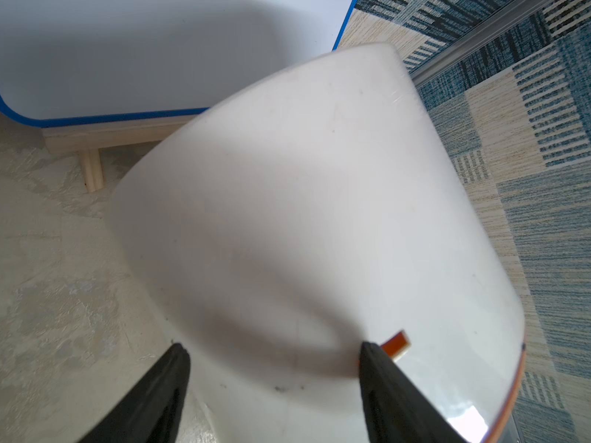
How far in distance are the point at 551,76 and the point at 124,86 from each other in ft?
2.302

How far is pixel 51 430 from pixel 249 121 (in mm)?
291

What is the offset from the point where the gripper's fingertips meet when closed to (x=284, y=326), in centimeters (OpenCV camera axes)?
(0.2, -1.3, -0.6)

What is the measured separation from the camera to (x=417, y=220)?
11.4cm

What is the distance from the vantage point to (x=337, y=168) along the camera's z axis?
0.101m

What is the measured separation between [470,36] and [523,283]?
1.700 feet

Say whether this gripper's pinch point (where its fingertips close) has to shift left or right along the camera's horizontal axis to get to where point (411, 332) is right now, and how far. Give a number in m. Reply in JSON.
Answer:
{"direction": "right", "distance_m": 0.052}

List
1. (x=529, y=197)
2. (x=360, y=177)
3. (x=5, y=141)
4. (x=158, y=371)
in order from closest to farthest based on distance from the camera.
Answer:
(x=158, y=371) < (x=360, y=177) < (x=5, y=141) < (x=529, y=197)

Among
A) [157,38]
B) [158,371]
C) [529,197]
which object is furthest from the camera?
[529,197]

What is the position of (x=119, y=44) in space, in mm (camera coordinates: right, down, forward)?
(-117, -110, 155)

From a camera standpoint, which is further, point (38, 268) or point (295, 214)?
point (38, 268)

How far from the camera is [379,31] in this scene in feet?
1.456

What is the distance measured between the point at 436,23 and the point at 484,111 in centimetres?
21.7

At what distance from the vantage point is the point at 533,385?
0.611m

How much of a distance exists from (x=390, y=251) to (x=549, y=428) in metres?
0.843

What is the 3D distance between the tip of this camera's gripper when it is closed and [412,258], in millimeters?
66

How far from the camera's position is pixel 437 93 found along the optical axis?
63.9cm

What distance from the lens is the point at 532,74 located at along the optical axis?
51.0 centimetres

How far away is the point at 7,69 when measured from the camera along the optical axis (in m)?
0.132

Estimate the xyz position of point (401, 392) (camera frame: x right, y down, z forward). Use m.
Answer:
(0.029, 0.045, 0.073)

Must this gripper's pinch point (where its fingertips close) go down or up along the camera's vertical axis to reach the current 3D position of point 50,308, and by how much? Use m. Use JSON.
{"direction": "down", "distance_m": 0.024}

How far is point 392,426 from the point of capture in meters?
0.077

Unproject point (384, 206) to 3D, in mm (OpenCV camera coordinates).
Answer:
(37, -6, 107)

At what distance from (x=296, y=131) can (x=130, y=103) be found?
0.169 m

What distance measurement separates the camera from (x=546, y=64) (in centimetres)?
49.4

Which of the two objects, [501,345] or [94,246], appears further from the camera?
[94,246]

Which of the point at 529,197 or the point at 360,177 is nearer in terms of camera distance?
the point at 360,177
